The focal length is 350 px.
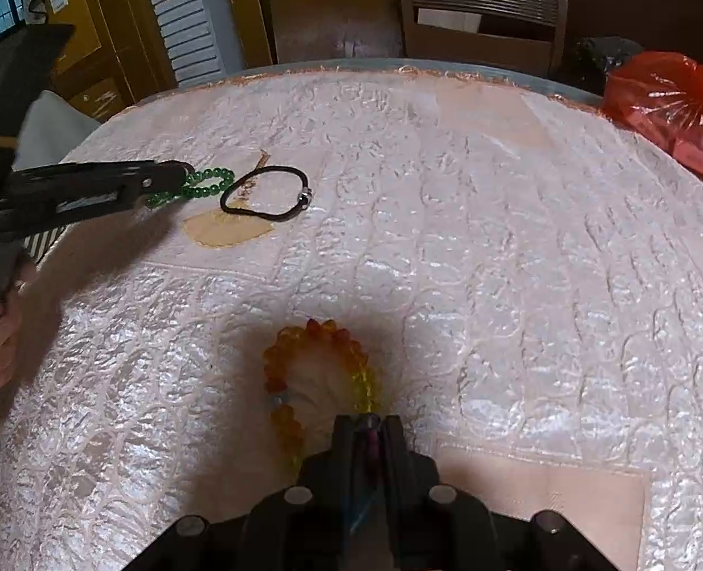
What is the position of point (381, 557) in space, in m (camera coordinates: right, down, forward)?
(0.010, 0.089, 0.089)

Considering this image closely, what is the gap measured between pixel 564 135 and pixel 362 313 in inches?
10.54

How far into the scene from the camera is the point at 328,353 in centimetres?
14.3

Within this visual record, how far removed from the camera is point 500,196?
0.20 m

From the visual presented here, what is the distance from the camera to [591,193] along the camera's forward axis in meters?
0.20

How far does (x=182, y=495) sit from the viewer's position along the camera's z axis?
10.8cm

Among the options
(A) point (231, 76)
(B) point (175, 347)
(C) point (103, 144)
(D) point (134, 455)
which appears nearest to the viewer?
(D) point (134, 455)

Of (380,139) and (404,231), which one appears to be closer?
(404,231)

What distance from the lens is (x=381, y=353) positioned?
141 millimetres

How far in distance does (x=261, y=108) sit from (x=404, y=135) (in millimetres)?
175

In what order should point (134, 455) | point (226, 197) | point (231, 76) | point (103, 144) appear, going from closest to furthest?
point (134, 455), point (226, 197), point (103, 144), point (231, 76)

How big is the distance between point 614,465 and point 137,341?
0.764 feet

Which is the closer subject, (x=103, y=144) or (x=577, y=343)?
(x=577, y=343)

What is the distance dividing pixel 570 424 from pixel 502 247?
9.8 centimetres

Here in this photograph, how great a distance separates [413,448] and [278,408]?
2.13 inches

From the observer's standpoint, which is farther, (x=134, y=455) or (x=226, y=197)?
(x=226, y=197)

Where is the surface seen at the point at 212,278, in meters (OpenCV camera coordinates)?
(-0.075, -0.006, 0.180)

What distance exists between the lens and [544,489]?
0.10 meters

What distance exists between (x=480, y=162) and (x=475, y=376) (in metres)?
0.16

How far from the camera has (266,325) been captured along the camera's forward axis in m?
0.16

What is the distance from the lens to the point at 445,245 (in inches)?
6.95

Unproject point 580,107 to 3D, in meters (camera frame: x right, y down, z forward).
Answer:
(0.263, -0.222, 0.308)

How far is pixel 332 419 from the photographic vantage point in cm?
12.5
